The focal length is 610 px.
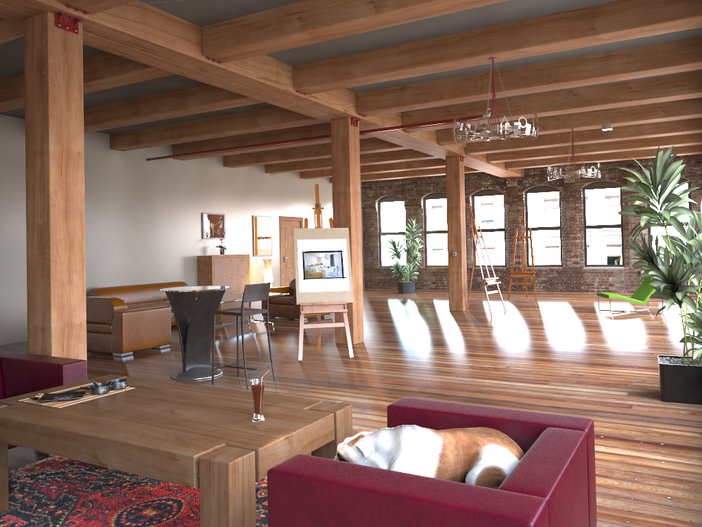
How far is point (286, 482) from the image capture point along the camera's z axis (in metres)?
1.95

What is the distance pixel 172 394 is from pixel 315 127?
24.7 feet

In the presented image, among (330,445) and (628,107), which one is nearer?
(330,445)

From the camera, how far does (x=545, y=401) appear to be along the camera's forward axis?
16.6 feet

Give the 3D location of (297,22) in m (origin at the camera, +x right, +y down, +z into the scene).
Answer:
(-0.45, -1.79, 5.11)

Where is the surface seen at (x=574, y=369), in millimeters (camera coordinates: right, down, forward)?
(2316, 1391, 6304)

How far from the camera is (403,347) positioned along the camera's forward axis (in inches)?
311

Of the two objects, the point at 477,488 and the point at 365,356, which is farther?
the point at 365,356

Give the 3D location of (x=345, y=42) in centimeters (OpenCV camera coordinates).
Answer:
(-5, -195, 614)

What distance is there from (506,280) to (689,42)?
10.7 metres

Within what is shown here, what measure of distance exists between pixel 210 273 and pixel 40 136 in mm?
7950

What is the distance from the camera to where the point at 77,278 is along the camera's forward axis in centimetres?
457

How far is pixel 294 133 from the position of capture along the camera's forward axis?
10473mm

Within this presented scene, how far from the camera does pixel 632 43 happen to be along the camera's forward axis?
638cm

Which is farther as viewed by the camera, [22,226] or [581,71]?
[22,226]

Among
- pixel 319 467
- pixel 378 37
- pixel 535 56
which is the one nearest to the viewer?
pixel 319 467

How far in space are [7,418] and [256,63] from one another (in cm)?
443

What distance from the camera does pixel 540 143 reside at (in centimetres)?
1128

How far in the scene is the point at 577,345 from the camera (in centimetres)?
776

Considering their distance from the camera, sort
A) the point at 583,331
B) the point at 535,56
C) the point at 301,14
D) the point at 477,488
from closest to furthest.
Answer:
the point at 477,488 < the point at 301,14 < the point at 535,56 < the point at 583,331

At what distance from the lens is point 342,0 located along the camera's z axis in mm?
4892

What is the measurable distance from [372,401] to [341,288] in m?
2.38

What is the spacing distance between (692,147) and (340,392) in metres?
10.6
